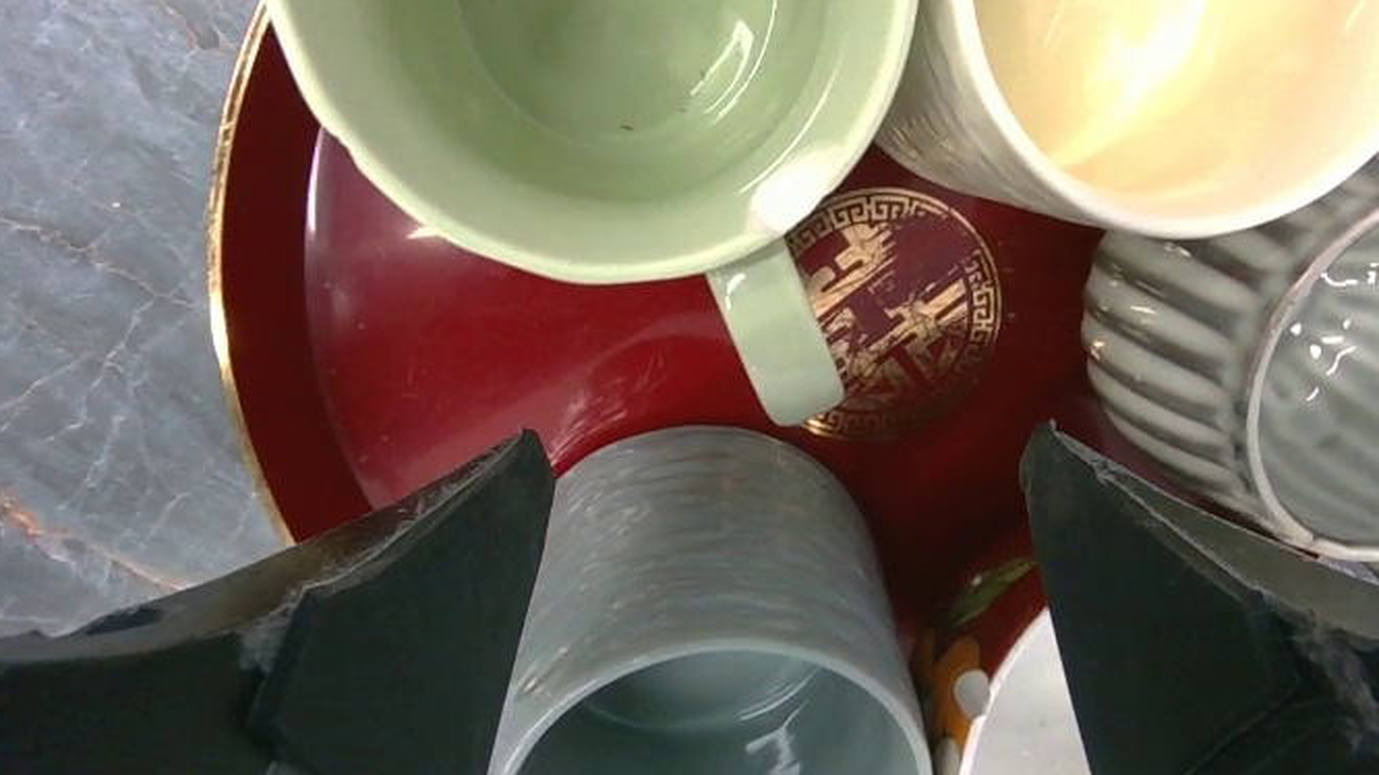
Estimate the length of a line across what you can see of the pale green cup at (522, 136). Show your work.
True span: about 7.5 cm
Edges: (334, 136), (872, 136)
Span in the image = 872 - 334 = 538 px
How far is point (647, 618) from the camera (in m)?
0.17
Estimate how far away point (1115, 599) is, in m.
0.11
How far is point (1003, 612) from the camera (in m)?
0.19
